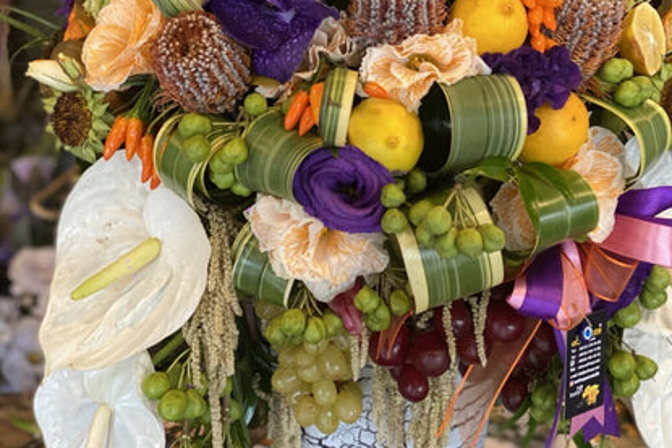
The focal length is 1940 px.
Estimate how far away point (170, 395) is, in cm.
146.0
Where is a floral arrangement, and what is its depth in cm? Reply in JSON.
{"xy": [379, 157], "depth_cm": 138.2}
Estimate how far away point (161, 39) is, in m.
1.42
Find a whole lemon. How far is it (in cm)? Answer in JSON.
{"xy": [491, 18], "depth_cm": 140.8}
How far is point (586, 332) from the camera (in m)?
1.50
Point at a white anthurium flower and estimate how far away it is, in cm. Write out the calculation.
Location: (122, 267)
Endpoints: (86, 367), (140, 164)
Apparent size = sqrt((140 - 86)^2 + (367 - 164)^2) = 210 px
Physical size: about 15.9 cm
Depth = focal length * physical size / apparent size = 1940 * 15.9 / 210 = 146.9 cm
